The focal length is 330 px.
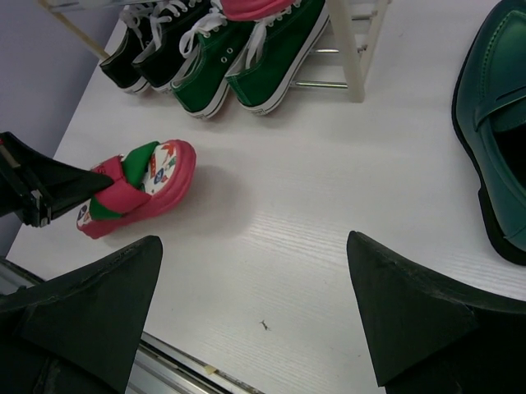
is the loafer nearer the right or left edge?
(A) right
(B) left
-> (A)
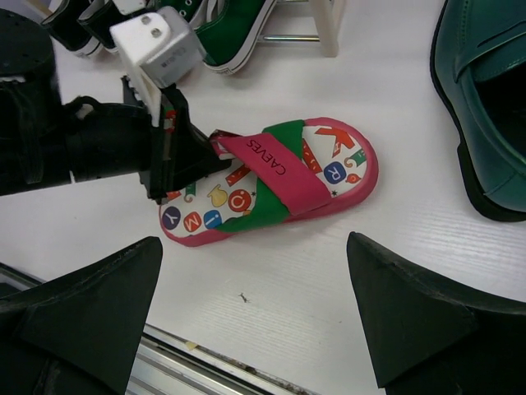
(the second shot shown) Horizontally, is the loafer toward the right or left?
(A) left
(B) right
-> (B)
